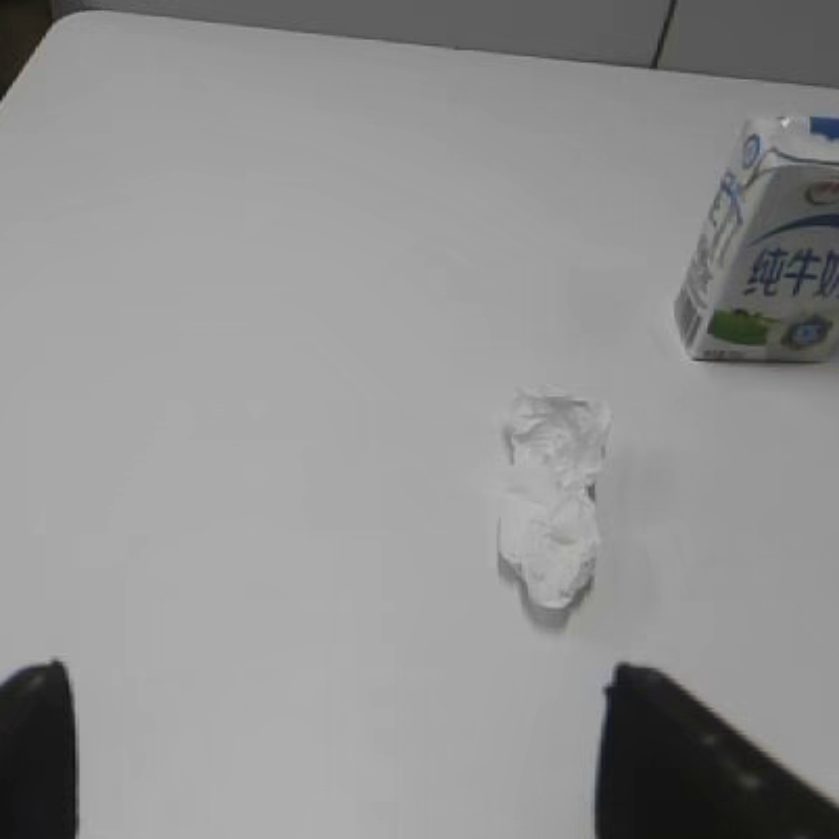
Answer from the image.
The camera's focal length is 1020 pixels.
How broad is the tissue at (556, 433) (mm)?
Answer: It's about 35 mm across.
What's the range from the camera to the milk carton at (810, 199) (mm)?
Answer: That's 418 mm.
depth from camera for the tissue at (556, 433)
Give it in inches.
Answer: I'd say 16.6 in.
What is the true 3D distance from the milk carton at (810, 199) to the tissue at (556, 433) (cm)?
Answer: 13.8 cm
